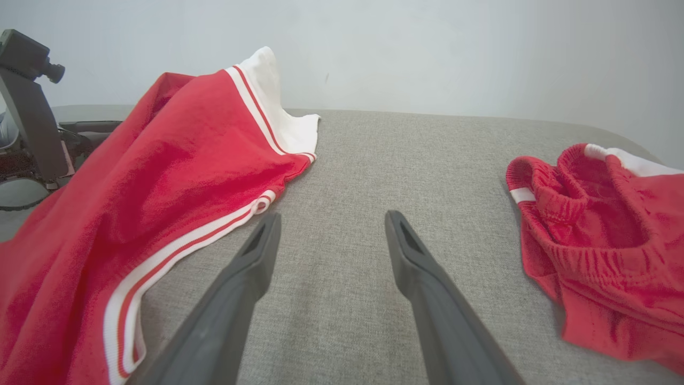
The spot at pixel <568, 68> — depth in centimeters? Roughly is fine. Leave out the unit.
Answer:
37
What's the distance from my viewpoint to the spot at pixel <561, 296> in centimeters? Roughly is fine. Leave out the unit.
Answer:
14
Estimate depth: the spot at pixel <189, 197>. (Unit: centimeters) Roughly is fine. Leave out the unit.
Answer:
18
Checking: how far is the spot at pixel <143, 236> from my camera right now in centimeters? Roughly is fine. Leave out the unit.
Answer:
16
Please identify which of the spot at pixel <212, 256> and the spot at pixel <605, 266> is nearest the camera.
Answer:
spot at pixel <605, 266>
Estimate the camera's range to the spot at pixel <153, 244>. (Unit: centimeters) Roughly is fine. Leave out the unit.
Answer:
17
